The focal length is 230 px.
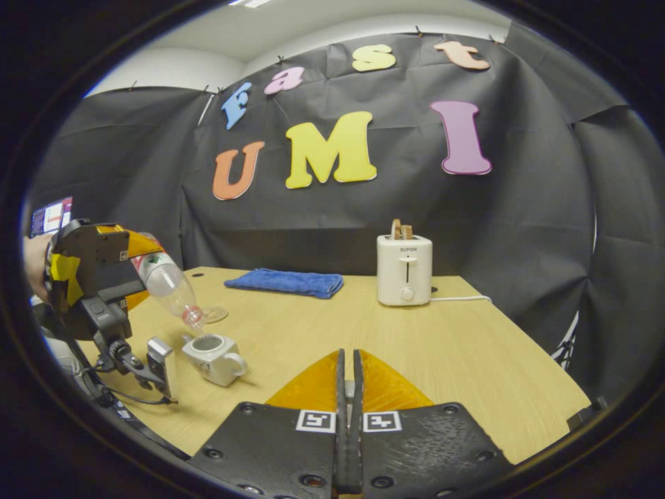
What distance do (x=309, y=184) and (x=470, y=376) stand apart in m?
0.750

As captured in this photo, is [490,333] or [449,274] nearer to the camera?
[490,333]

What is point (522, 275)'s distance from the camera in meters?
0.453

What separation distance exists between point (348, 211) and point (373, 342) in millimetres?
484

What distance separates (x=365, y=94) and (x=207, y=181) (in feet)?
2.737

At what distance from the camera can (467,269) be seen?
57.5cm

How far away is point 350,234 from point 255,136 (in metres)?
0.676

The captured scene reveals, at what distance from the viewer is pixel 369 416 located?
0.196 ft

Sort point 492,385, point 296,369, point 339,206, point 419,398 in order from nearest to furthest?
point 419,398 < point 492,385 < point 296,369 < point 339,206

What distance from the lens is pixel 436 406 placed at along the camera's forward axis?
0.191 feet

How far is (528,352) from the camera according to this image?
187mm

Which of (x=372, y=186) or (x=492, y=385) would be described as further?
(x=372, y=186)

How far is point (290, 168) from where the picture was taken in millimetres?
768

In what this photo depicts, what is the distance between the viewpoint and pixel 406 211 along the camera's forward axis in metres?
0.606

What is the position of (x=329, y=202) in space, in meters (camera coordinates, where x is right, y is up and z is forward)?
(-0.012, 0.176, 0.718)

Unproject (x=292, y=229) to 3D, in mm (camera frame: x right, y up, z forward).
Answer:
(-142, 79, 770)

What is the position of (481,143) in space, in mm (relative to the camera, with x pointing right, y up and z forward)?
(410, 349, 449)

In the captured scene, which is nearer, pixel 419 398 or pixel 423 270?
pixel 419 398

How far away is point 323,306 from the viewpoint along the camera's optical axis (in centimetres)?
48.3

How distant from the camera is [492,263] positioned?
1.682ft

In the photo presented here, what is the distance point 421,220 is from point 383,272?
9.93 inches

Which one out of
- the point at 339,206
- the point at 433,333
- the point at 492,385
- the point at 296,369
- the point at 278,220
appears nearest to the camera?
the point at 492,385

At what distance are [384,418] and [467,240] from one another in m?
0.625
